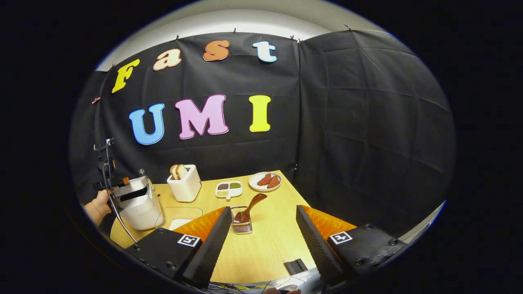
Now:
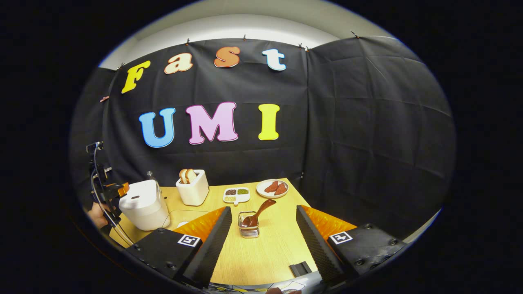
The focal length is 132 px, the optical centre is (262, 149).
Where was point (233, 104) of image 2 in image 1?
[223, 97]
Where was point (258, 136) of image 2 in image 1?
[249, 128]
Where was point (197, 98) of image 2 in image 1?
[186, 92]
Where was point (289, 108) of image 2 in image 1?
[280, 98]
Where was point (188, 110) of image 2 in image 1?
[177, 105]
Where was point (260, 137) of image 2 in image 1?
[251, 129]
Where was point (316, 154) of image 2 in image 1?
[309, 145]
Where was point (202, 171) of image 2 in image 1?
[192, 166]
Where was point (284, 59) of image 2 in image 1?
[275, 51]
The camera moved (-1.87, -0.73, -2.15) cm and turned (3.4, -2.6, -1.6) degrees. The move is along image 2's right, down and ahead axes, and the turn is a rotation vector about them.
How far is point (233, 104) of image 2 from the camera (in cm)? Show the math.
Match in image 1: (223, 97)
Lens distortion: too large to triangulate
Depth by eye ≈ 86.0 cm
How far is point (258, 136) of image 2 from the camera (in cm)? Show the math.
Match in image 1: (249, 128)
Lens distortion: small
Without the rotation = (249, 128) rotated by (-3.4, 2.6, 1.6) degrees = (256, 136)
Disparity in x = 256 − 258 = -2 px, too small to triangulate
Depth by eye ≈ 95.4 cm
